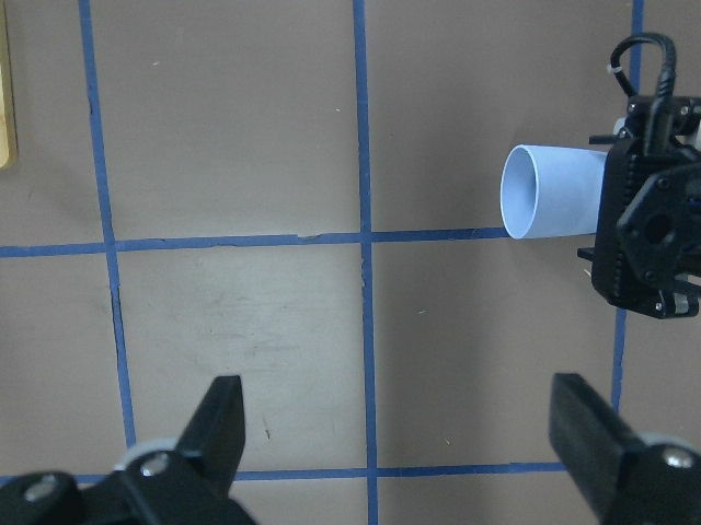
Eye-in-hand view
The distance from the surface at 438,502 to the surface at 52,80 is 21.4 in.
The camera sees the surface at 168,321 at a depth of 19.3 in.
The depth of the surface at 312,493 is 20.4 in.
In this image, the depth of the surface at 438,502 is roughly 20.4 in.
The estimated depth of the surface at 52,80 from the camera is 18.0 in.
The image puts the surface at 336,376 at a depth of 19.6 in.
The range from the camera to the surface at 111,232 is 18.8 in.
